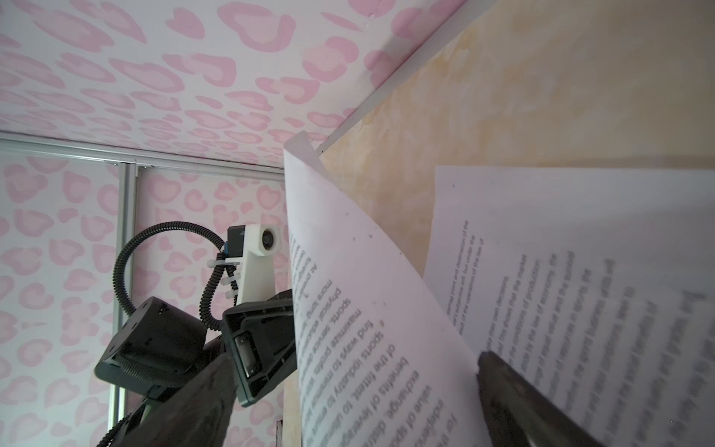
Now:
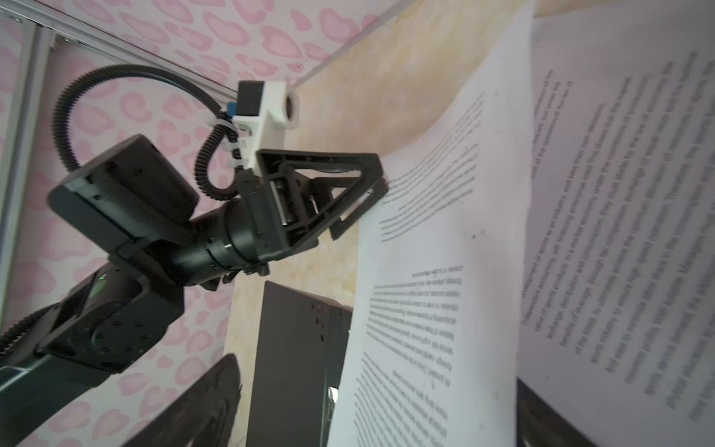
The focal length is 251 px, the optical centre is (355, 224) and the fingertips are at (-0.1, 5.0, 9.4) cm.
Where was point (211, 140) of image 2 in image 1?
[213, 277]
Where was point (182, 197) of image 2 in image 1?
[191, 337]
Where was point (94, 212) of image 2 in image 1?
[125, 374]
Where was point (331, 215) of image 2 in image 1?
[287, 361]
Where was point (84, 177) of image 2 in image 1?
[112, 357]
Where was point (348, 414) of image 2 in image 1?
out of view
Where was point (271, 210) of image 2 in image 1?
[237, 364]
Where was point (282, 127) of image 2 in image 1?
[265, 256]
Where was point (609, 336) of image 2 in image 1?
out of view
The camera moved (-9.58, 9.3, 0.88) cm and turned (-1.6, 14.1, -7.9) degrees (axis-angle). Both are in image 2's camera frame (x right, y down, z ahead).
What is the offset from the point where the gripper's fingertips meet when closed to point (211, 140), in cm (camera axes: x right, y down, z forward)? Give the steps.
Same point in image 1: (213, 277)
Lens distortion: small, but non-square pixels can throw off triangulation
Depth ≈ 21.7 cm
Right of the camera ≈ -12.5 cm
Down from the camera ≈ -6.9 cm
Offset = (right, down, depth) - fingertips = (-12.5, -6.9, 21.7) - (-0.1, 5.0, 9.4) = (-12.4, -11.9, 12.3) cm
Would the fingertips close on that exact spot? no
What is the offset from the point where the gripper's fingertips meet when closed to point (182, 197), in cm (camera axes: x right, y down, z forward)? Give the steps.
Same point in image 1: (191, 337)
Lens distortion: small, but non-square pixels can throw off triangulation
Depth ≈ 20.1 cm
Right of the camera ≈ -14.0 cm
Down from the camera ≈ -2.1 cm
Offset = (right, down, depth) - fingertips = (-14.0, -2.1, 20.1) - (-0.1, 5.0, 9.4) = (-13.9, -7.1, 10.7) cm
Would the fingertips close on that exact spot? no
